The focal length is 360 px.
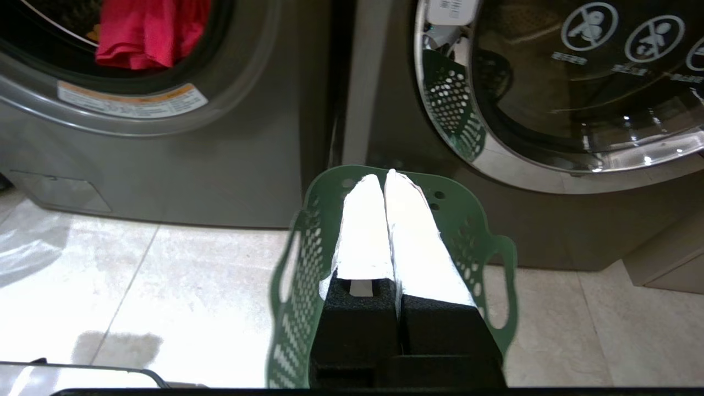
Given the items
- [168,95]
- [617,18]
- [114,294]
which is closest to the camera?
[617,18]

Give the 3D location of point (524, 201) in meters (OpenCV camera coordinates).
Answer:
(0.303, 0.006, 0.623)

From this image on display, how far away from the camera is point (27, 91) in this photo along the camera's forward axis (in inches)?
22.50

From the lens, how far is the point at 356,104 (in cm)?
54.3

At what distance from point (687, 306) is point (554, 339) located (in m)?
0.372

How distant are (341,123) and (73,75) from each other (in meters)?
0.438

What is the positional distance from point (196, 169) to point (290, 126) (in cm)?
21.6

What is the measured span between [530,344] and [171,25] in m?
0.890

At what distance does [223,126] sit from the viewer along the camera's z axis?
58.8 cm

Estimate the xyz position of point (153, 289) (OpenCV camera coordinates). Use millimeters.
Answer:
(-417, 193, 742)

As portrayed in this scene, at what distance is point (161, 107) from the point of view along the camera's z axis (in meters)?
0.591

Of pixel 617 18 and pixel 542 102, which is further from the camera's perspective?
pixel 542 102

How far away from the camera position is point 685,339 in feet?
2.558

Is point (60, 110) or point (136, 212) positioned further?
point (136, 212)

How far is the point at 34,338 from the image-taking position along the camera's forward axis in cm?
66.1

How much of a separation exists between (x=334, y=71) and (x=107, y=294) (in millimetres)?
643

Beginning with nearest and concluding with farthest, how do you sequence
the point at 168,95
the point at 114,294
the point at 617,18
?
the point at 617,18, the point at 168,95, the point at 114,294

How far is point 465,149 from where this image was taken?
535mm

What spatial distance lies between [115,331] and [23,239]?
0.330 metres

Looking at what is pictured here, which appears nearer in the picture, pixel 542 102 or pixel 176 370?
pixel 542 102

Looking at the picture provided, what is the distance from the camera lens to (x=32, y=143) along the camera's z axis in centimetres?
63.3

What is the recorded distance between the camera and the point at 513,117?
0.507 m

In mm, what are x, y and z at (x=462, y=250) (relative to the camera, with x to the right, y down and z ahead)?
(181, 87, 584)
